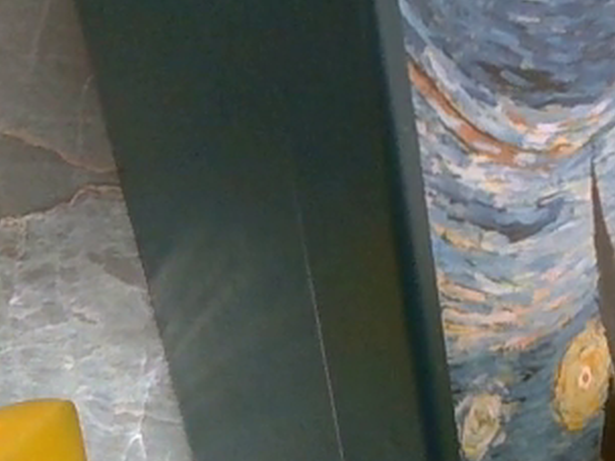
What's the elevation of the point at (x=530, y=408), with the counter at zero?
Approximately 7.5 cm.
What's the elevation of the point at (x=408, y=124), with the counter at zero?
Approximately 7.5 cm.
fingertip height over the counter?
Approximately 5.4 cm.
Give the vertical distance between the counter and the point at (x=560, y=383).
Approximately 7.5 cm.
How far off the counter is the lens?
Approximately 12.2 cm.
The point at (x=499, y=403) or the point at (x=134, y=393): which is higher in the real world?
The point at (x=499, y=403).
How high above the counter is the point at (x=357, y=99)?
Approximately 7.2 cm.
